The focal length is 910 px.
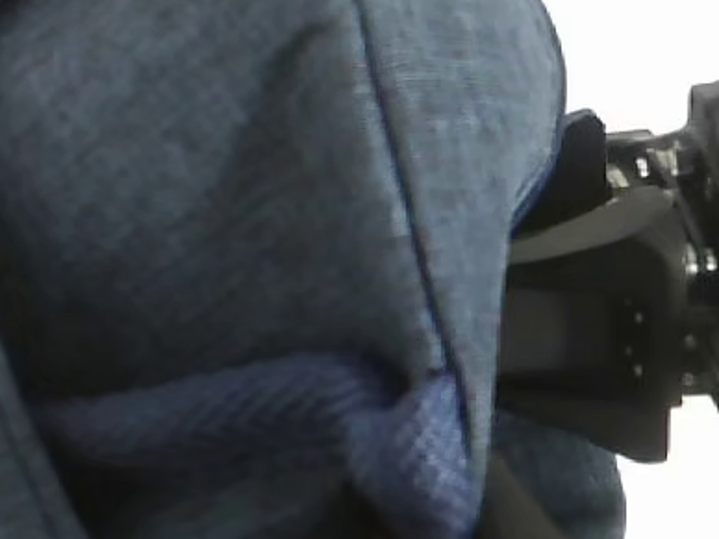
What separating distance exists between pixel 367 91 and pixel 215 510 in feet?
0.177

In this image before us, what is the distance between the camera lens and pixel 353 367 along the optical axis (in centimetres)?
10.2

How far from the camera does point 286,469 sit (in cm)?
11.0

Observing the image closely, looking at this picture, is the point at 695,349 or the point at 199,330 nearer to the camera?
the point at 199,330

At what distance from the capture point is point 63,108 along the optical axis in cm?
11.4

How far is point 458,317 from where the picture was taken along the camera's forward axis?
0.094 m

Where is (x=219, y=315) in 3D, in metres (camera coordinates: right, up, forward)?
(-0.017, -0.006, 0.114)

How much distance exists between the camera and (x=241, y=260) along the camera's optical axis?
11.1cm

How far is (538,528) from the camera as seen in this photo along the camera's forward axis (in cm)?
9.2

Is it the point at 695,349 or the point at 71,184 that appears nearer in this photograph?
the point at 71,184

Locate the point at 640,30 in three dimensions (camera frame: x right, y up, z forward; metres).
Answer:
(0.133, 0.113, 0.425)

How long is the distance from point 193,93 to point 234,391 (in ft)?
0.117

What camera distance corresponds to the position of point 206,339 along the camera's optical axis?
11.6 centimetres

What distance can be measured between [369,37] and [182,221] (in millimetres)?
33

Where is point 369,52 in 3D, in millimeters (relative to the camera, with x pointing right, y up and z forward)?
(1, 23, 98)

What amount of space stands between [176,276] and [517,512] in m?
0.050

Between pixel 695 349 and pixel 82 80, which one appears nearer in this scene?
pixel 82 80

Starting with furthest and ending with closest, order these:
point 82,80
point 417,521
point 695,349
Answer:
point 695,349, point 82,80, point 417,521

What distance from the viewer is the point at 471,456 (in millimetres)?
92

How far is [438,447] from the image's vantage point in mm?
90

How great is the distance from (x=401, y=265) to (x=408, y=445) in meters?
0.019

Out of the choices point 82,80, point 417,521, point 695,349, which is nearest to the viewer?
point 417,521
